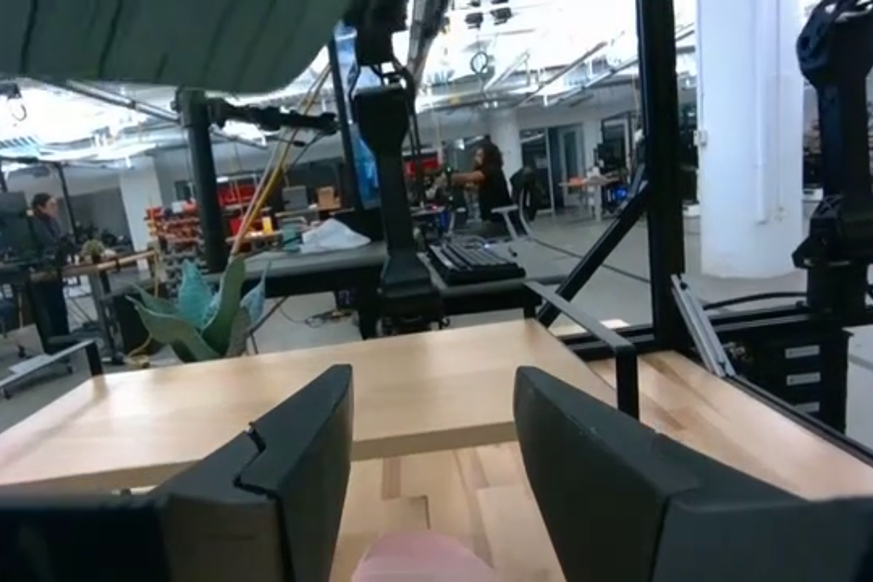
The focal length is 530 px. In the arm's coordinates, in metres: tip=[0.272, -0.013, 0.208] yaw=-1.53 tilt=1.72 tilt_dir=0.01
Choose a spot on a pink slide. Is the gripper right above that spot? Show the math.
Pink slide: at (421, 556)
Where the gripper would land: below the picture
Offset right in the picture ≈ -0.017 m
Offset up in the picture ≈ 0.235 m
Picture right, in the arm's axes = (cos(yaw), sin(yaw)) = (cos(-1.53), sin(-1.53)) = (0.041, -0.999)
Picture up, in the arm's axes = (-sin(yaw), cos(yaw)) = (0.999, 0.041)
Move = offset right · picture right + offset up · picture up = -0.017 · (0.041, -0.999) + 0.235 · (0.999, 0.041) = (0.234, 0.027) m
Goal = tip + move = (0.272, -0.013) + (0.234, 0.027) = (0.506, 0.014) m
Length of the move = √(0.234² + 0.027²) = 0.236 m
Lined up (within 0.02 m)? 0.236 ≥ 0.02, so no
